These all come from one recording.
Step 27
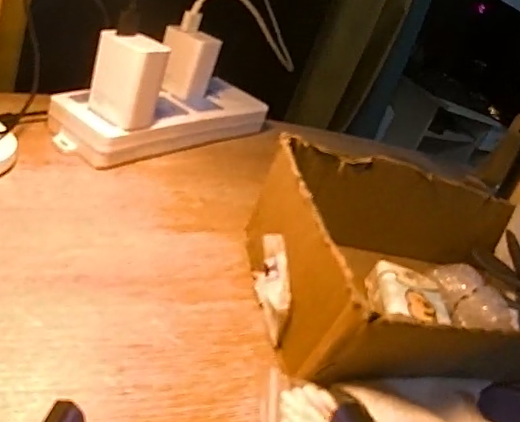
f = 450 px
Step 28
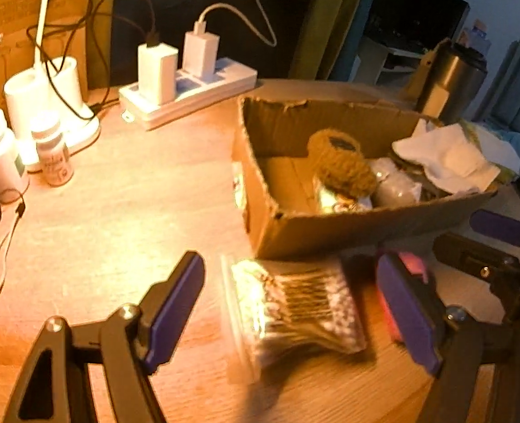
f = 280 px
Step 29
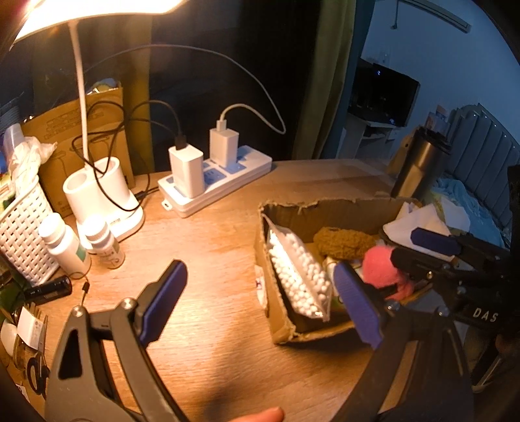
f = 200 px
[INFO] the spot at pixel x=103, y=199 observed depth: 0.19 m
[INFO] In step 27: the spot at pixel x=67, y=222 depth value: 0.23 m
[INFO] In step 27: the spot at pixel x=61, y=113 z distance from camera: 0.29 m
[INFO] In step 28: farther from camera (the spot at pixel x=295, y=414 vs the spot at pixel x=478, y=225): The spot at pixel x=478, y=225
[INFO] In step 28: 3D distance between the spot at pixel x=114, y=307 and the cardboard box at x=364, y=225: 0.18 m
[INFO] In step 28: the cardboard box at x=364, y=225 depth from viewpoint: 0.18 m
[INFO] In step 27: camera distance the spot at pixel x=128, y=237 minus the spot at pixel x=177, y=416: 0.08 m
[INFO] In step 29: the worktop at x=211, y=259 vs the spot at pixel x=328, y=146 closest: The worktop at x=211, y=259
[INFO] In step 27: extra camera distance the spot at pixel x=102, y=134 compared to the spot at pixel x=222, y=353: 0.07 m
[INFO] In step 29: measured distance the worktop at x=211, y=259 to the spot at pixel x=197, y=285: 0.04 m
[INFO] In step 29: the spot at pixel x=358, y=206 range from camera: 0.22 m
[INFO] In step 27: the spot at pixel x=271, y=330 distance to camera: 0.22 m
